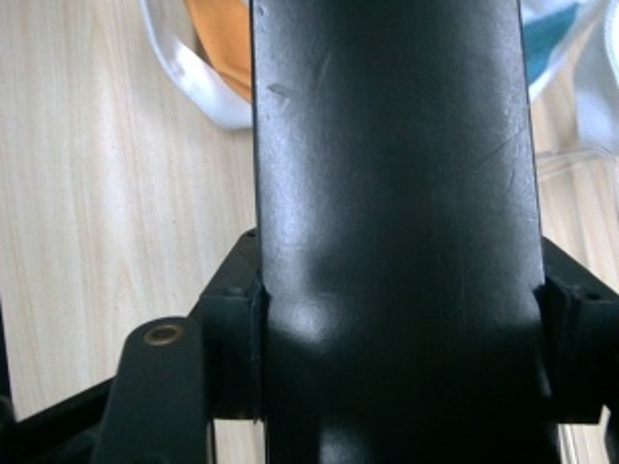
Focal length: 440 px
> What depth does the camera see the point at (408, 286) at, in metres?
0.073 metres
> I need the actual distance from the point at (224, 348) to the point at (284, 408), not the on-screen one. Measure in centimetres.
1.5 centimetres
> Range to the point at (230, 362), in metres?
0.074 metres
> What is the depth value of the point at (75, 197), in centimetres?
25.8 centimetres
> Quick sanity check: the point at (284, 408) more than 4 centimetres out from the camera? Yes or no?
yes
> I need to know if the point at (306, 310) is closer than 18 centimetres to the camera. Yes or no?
yes
